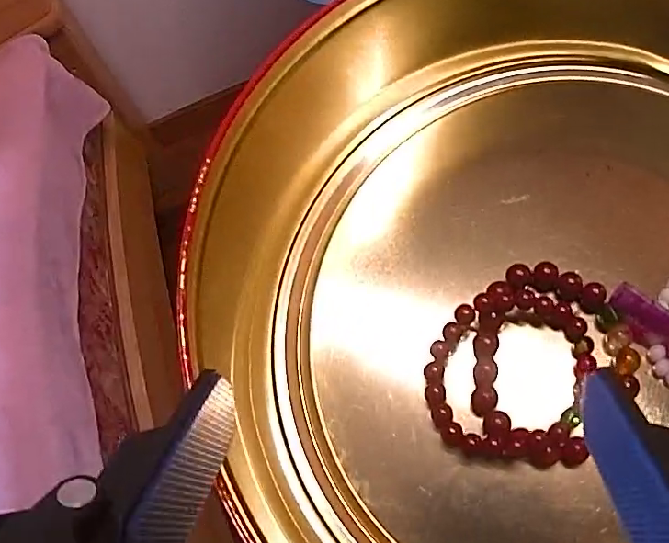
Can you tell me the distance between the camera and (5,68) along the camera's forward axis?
0.715 m

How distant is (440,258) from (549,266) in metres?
0.043

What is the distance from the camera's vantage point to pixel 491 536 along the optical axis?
171 mm

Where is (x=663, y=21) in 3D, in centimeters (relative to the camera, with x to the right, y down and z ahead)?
(14.8, -11.4, 20.7)

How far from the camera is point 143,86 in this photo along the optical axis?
113.5 centimetres

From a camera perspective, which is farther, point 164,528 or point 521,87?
point 521,87

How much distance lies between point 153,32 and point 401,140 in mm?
966

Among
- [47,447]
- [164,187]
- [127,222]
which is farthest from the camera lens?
[164,187]

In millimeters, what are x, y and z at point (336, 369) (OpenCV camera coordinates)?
(0, 37, 208)

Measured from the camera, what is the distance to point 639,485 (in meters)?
0.079

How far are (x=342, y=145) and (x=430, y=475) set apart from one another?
0.141 meters

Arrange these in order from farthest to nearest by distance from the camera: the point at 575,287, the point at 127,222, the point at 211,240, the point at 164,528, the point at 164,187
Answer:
the point at 164,187, the point at 127,222, the point at 575,287, the point at 211,240, the point at 164,528

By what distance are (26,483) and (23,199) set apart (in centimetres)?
32.8

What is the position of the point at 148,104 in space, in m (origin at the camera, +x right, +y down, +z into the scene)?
(-0.426, -0.366, 1.182)

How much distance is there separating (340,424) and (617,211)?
139 mm

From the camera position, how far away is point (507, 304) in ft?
0.651

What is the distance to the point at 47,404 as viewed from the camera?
20.16 inches

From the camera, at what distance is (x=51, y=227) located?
2.071ft

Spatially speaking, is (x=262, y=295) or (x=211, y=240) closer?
(x=211, y=240)

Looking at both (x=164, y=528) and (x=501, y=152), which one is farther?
(x=501, y=152)

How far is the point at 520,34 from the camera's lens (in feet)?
0.780

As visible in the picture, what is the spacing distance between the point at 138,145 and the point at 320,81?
1.007m

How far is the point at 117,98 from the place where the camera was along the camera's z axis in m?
1.034
